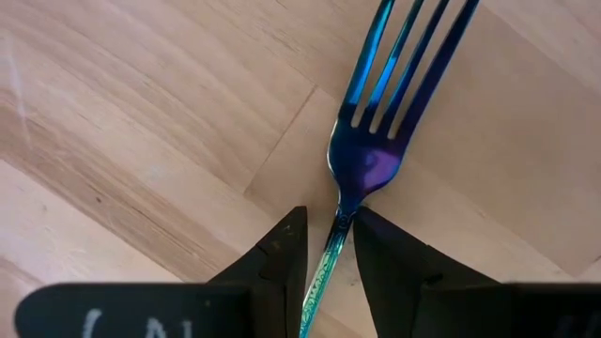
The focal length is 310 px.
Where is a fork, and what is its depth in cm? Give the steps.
Pixel: (366, 153)
Endpoints: (329, 140), (396, 172)
Size in pixels = √((396 − 329)² + (172 − 140)²) = 74 px
Physical size ≈ 2.2 cm
Depth = focal length × physical size / size in pixels = 310 × 2.2 / 74 = 9.2 cm
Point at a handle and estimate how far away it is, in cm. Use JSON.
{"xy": [343, 220], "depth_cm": 9.9}
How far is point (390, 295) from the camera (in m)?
0.074
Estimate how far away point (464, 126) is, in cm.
9.3
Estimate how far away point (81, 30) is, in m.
0.102
